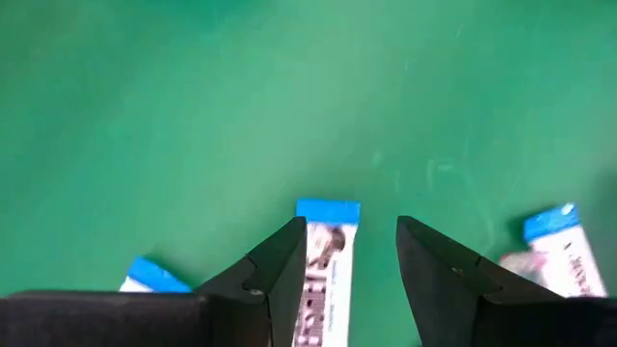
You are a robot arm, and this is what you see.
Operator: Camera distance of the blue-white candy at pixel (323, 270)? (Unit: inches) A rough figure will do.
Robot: 6in
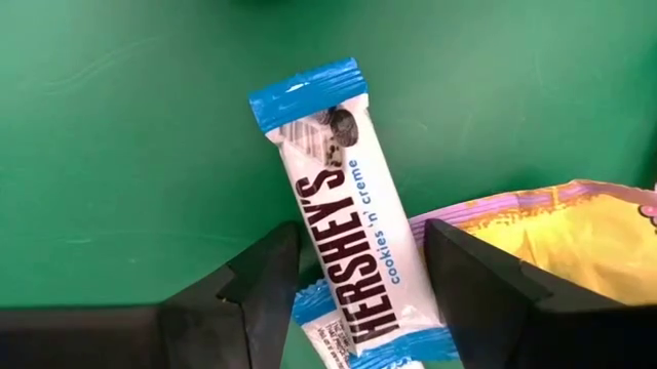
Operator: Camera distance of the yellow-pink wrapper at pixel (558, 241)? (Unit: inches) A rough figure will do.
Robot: 4in
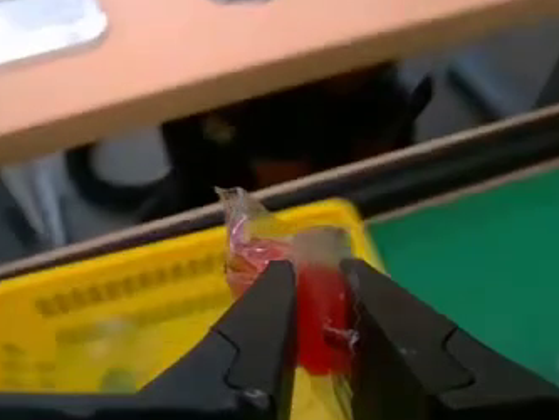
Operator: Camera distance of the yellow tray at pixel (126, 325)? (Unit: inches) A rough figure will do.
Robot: 9in
